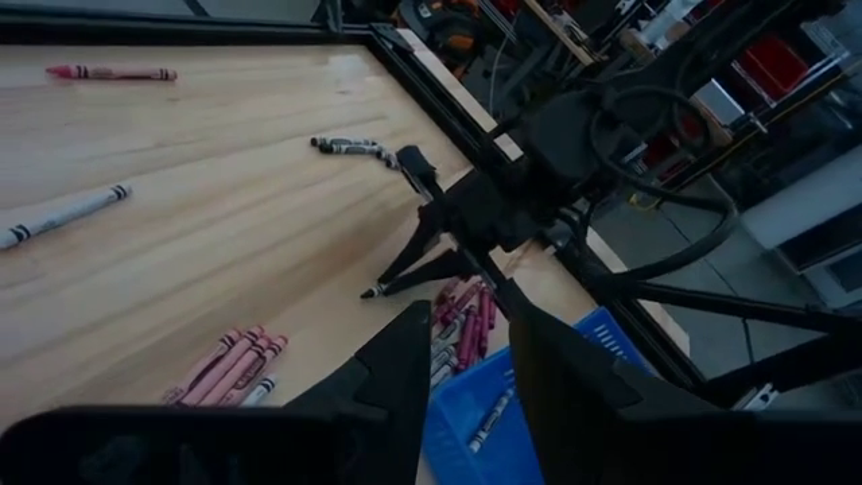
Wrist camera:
How much should the hand move in the plane perpendicular to the gripper's axis to point right at the pink crayon at (252, 334), in centimeters? 13 cm to the left, then 10 cm down
Is the blue basket at (504, 464) positioned to the left or right of the gripper in this frame? right
Which vertical adjustment, up or down in the camera picture, aims the jaws straight at the blue basket at (504, 464)? down
Give the lateral move that would center the gripper on the grey crayon at (88, 208). I need it in centimeters. 24 cm to the left
Is the red crayon at (63, 72) to the gripper's left or to its right? left
How much reach is still needed along the approach axis to get level with the pink crayon at (252, 334), in centimeters? 16 cm
